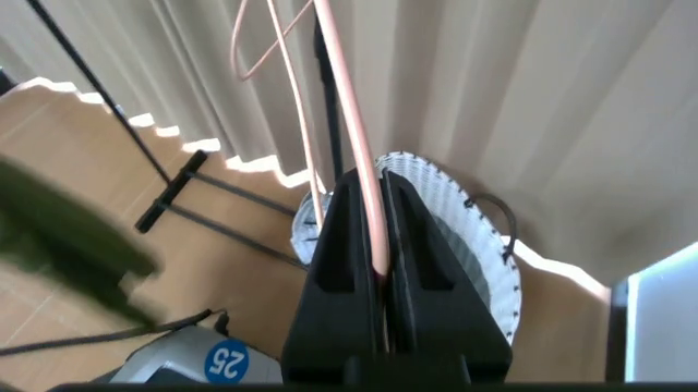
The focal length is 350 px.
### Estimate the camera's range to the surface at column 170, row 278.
roughly 117.0 centimetres

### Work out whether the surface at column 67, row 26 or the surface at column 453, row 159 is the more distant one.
the surface at column 67, row 26

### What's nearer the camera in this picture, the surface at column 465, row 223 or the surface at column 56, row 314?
the surface at column 465, row 223

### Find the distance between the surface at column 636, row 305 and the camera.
roughly 94.7 centimetres

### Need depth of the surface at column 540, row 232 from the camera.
roughly 101.2 centimetres

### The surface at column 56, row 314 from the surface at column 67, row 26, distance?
roughly 88.3 centimetres

